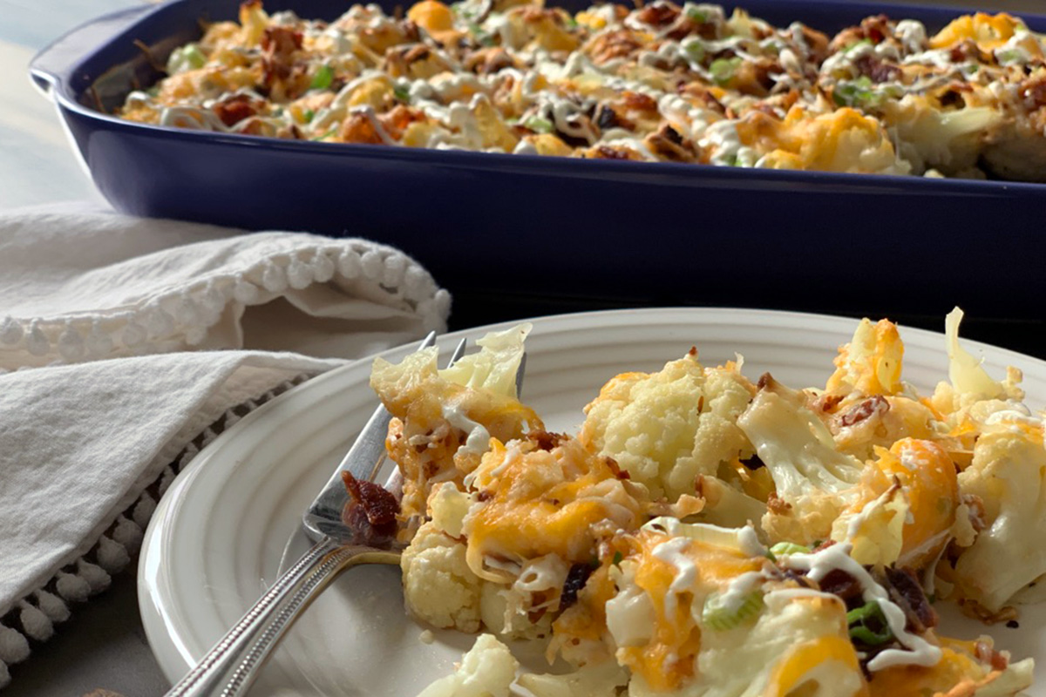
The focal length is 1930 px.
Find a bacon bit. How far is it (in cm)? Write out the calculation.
Pixel: (370, 504)
Opposite edges: (341, 477), (396, 528)
Span in pixels = sqrt((396 - 341)^2 + (528 - 477)^2) = 75 px
True span ≈ 1.6 cm
Distance from the camera = focal length * true span / span in pixels = 1930 * 1.6 / 75 = 41.2 cm
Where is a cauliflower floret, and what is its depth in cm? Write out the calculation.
Pixel: (450, 410)
Opposite edges: (399, 467), (527, 325)
Span in pixels = sqrt((527 - 399)^2 + (467 - 325)^2) = 191 px
True span ≈ 4.1 cm
Distance from the camera = focal length * true span / span in pixels = 1930 * 4.1 / 191 = 41.4 cm
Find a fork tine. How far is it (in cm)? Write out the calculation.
Pixel: (372, 439)
Opposite edges: (352, 476), (431, 331)
Span in pixels = sqrt((431 - 352)^2 + (476 - 331)^2) = 165 px
True span ≈ 3.7 cm
Distance from the camera = focal length * true span / span in pixels = 1930 * 3.7 / 165 = 43.3 cm
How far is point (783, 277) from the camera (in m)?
0.535
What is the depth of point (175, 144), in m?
0.562
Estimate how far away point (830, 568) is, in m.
0.348
